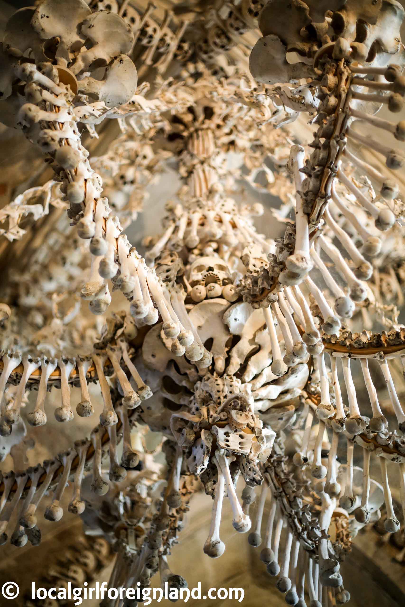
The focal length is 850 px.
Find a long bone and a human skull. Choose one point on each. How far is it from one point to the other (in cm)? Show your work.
Long bone: pixel (301, 219), depth: about 228.1 cm
Human skull: pixel (209, 272), depth: about 305.4 cm
Offset in the image plane: about 26.6 cm
Depth offset = 305.4 - 228.1 = 77.3 cm
Distance = sqrt(offset in the image plane^2 + depth offset^2) = sqrt(26.6^2 + 77.3^2) = 81.7 cm
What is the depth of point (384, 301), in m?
3.509
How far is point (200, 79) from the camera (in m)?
3.788
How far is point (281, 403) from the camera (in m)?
3.054
